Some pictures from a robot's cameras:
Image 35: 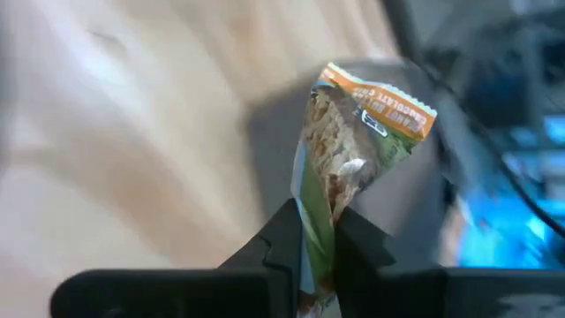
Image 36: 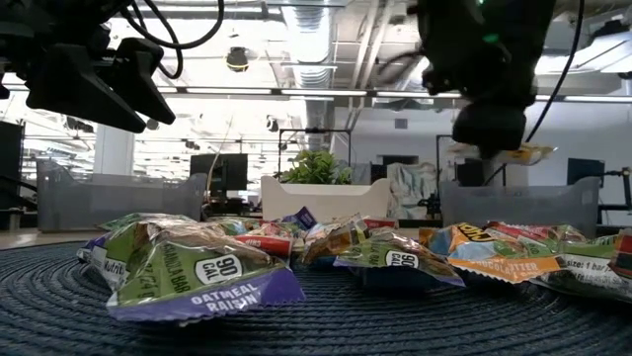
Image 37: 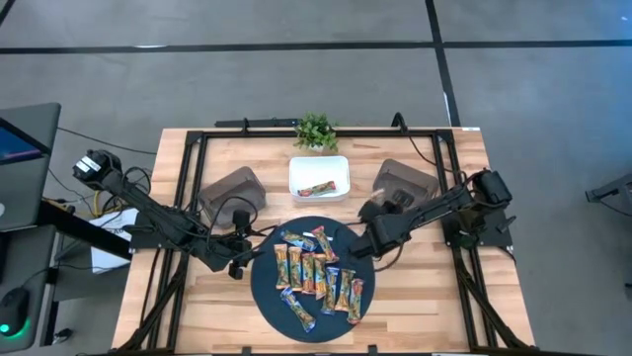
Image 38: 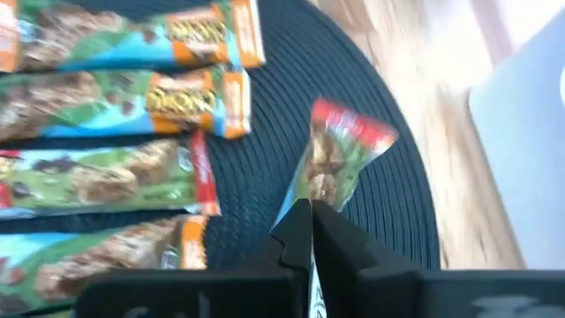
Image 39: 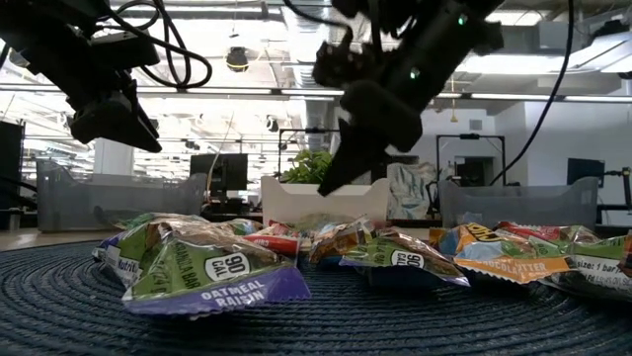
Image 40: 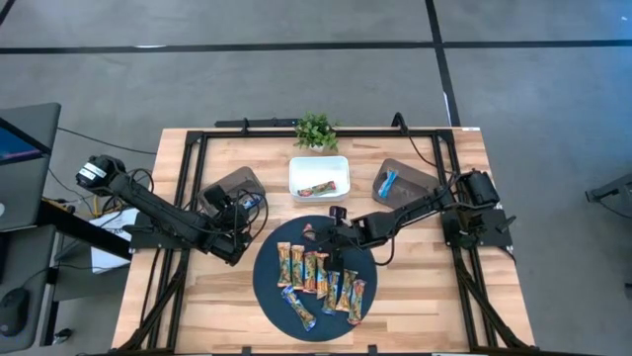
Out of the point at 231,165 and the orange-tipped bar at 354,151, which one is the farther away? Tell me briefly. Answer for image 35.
The point at 231,165, by depth.

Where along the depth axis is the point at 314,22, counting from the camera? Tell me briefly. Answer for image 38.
Looks like 20.1 centimeters.

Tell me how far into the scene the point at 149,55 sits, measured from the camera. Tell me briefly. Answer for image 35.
The depth is 17.6 centimeters.

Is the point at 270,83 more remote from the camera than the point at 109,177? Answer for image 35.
yes

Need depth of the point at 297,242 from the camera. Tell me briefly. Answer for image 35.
Looks like 7.4 centimeters.

